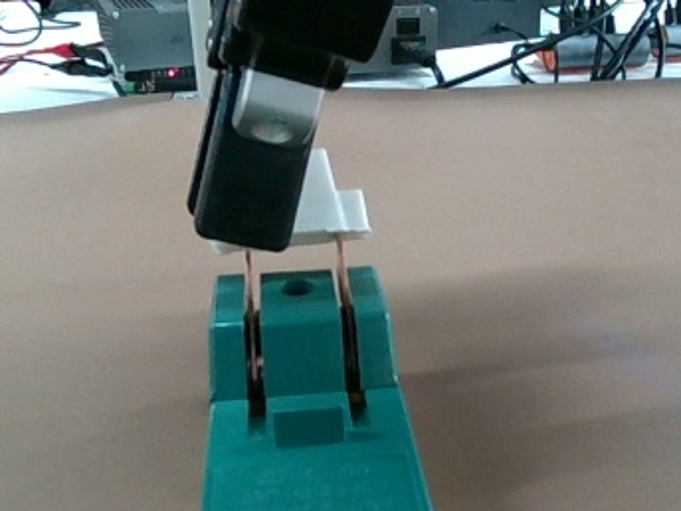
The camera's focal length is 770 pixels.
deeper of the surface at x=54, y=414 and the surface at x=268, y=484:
the surface at x=54, y=414
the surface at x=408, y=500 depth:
137mm
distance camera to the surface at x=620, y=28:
676mm
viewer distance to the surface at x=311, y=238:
193mm
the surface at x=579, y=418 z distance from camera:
206mm
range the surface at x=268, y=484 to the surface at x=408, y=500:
26mm
